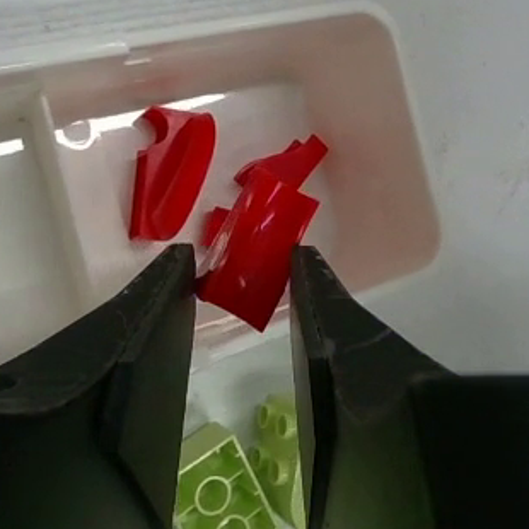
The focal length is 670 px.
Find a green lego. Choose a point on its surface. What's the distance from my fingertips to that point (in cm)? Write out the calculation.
Where the fingertips would meet: at (252, 260), depth ≈ 14.9 cm
Green lego: at (277, 463), depth ≈ 23.7 cm
Forward = object depth − fingertip depth = 23.7 − 14.9 = 8.8 cm
Right of the fingertips ≈ 0.5 cm
Down from the fingertips ≈ 8.2 cm
Total distance = √(forward² + right² + down²) = √(8.8² + 0.5² + 8.2²) = 12.0 cm
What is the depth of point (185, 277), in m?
0.128
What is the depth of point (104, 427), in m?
0.066
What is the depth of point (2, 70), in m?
0.174
